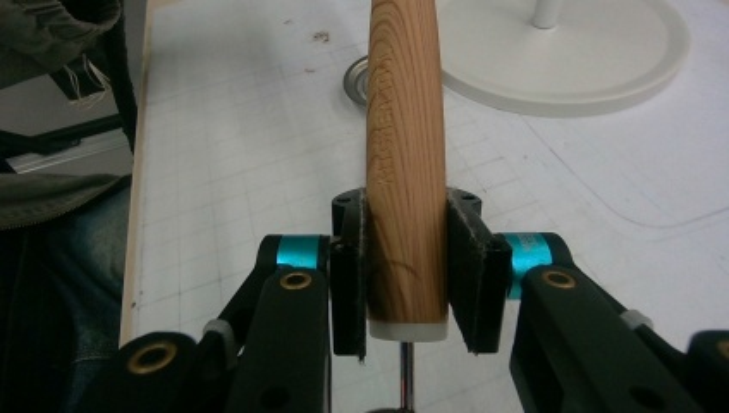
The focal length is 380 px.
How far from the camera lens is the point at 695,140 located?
236 millimetres

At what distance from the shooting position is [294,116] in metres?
0.294

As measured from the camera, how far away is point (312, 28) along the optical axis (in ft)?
1.220

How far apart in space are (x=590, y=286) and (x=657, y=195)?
0.654 ft

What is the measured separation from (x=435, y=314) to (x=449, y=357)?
0.107 metres

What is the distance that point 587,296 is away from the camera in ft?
0.206

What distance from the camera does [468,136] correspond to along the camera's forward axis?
0.259 meters

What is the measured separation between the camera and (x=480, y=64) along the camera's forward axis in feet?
0.952

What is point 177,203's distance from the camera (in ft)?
0.830

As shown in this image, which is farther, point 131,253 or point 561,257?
point 131,253

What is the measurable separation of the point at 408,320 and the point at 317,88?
0.264 m

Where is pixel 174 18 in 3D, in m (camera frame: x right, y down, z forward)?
(-0.217, -0.214, 0.424)

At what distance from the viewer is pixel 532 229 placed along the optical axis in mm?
211

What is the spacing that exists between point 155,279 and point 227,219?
54 millimetres

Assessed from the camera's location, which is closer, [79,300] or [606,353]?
[606,353]

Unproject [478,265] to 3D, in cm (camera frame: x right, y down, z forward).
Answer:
(2.2, 1.2, 7.2)

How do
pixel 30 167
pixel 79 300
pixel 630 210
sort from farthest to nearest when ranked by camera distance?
1. pixel 30 167
2. pixel 79 300
3. pixel 630 210

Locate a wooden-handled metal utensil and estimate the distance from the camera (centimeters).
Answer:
(404,129), 8.4 centimeters
